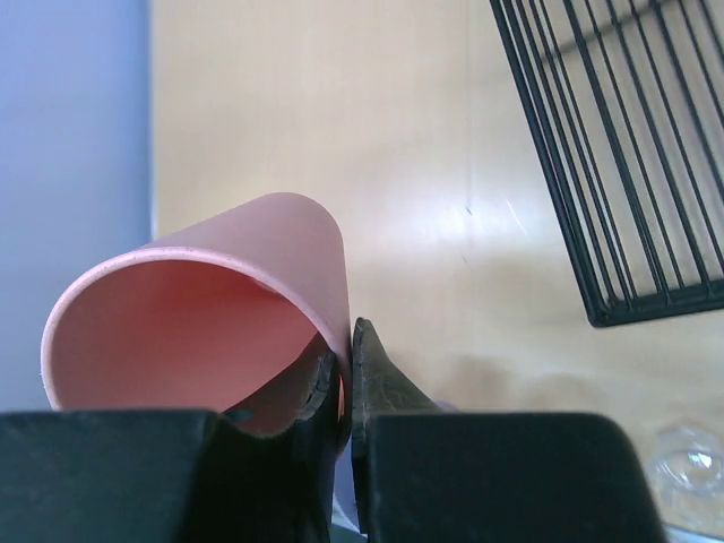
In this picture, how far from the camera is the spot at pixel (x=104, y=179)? 66.6 centimeters.
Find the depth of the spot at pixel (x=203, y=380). 16.4 centimeters.
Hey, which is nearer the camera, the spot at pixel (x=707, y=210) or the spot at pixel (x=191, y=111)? The spot at pixel (x=707, y=210).
